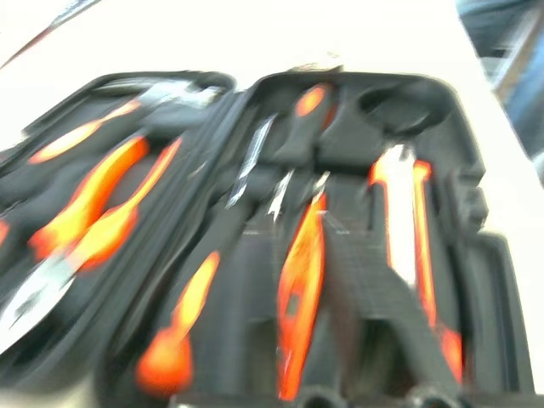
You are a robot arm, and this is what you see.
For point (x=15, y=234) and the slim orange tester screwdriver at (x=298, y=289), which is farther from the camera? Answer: Point (x=15, y=234).
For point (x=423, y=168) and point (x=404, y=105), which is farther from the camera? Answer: Point (x=404, y=105).
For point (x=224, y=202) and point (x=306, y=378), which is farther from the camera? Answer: Point (x=224, y=202).
